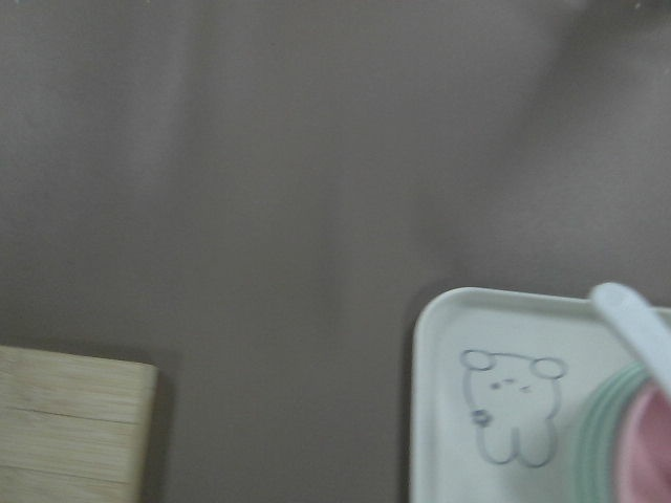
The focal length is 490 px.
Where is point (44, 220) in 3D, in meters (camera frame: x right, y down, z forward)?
(-0.196, -0.022, 0.328)

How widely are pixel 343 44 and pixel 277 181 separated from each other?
121 millimetres

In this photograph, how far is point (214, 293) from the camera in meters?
0.309

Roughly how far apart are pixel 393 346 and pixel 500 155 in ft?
0.491

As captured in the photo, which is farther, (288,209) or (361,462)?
(288,209)

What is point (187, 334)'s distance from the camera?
11.88 inches

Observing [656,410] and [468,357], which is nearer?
[656,410]

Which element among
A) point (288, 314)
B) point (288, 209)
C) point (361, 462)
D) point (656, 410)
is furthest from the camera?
point (288, 209)

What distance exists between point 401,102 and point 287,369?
0.658 ft

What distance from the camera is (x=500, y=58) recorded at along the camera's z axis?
0.355 metres

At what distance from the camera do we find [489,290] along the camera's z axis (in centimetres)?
29.2

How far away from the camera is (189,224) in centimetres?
32.4

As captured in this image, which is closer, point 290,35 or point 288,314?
point 288,314

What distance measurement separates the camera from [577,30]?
36.0 centimetres

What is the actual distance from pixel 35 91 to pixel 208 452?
290 mm

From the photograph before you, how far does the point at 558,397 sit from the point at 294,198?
20.2 centimetres

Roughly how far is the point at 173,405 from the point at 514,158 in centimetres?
27.0

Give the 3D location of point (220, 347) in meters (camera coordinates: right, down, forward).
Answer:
(-0.070, 0.058, 0.299)

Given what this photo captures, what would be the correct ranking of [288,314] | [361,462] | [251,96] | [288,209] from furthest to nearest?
[251,96] > [288,209] > [288,314] > [361,462]

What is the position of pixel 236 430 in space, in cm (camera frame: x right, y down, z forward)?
(-5.8, 10.3, 28.4)

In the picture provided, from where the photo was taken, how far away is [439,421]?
277 millimetres

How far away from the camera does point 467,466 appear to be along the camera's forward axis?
270mm

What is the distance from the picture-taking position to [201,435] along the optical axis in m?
0.284
